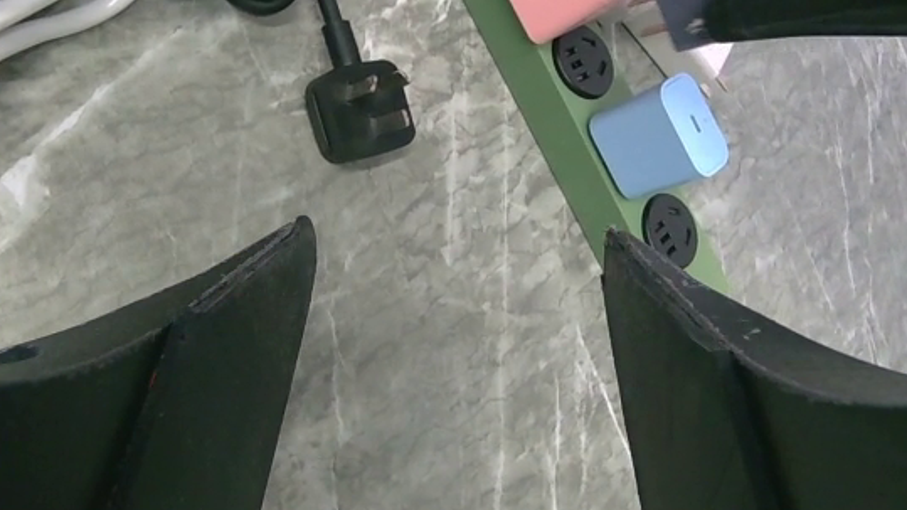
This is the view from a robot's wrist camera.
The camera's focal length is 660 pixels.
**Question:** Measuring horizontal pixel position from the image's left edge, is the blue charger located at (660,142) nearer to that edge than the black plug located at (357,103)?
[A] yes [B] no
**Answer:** [B] no

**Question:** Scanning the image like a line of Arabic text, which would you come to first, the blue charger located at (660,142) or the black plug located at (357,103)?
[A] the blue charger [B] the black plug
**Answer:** [A] the blue charger

